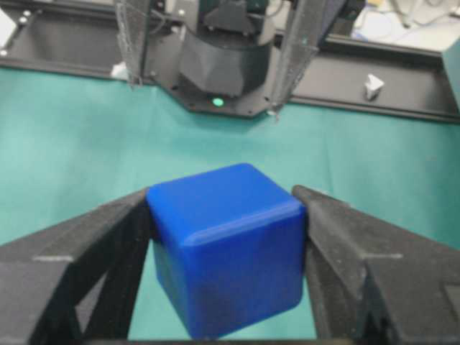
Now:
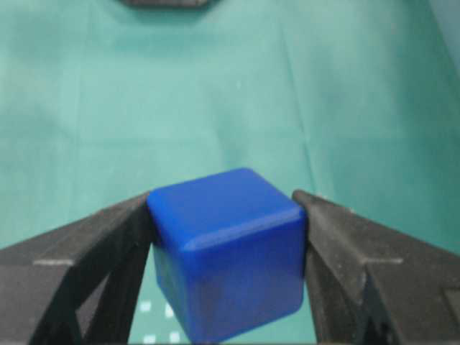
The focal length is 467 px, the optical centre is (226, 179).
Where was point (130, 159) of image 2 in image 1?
hidden
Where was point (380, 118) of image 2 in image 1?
hidden
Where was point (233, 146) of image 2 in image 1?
hidden
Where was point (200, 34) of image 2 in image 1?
[249, 142]
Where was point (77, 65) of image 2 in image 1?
[135, 157]
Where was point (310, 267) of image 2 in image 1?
on the gripper
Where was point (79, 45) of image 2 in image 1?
[140, 140]
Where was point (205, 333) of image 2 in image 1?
moved
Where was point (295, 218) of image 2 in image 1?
moved
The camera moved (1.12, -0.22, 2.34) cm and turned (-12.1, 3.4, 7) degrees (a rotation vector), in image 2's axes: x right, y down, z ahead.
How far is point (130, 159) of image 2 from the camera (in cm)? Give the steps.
Match in image 1: hidden, so can't triangulate
Depth ~ 44.2 cm
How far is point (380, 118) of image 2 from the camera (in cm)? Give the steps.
Match in image 1: hidden, so can't triangulate
Depth ~ 50.2 cm
